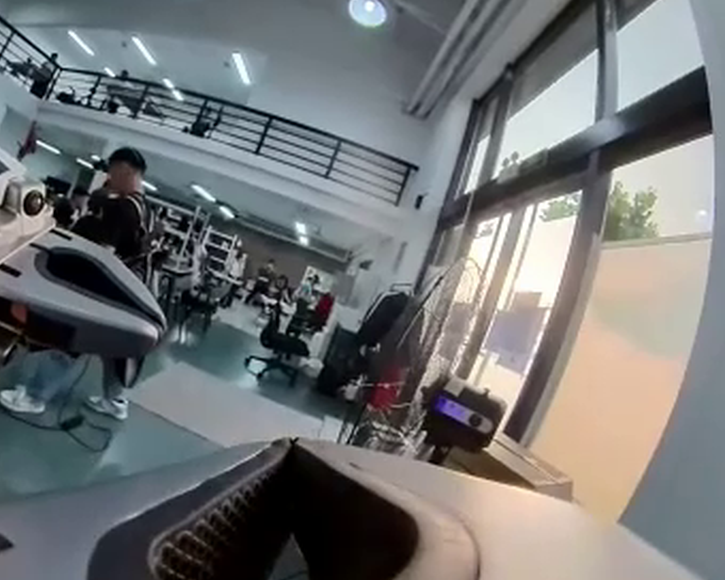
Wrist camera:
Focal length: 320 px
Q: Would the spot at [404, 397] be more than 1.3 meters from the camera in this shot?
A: yep
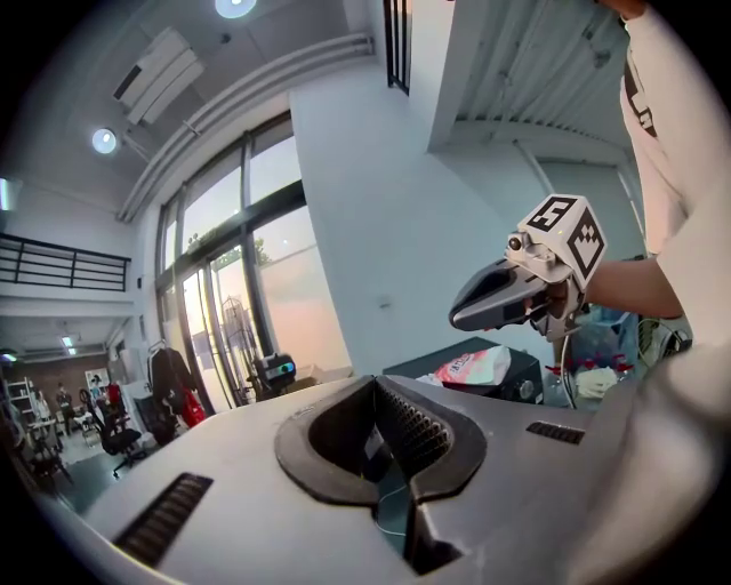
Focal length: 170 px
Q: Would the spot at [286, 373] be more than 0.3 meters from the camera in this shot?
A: yep
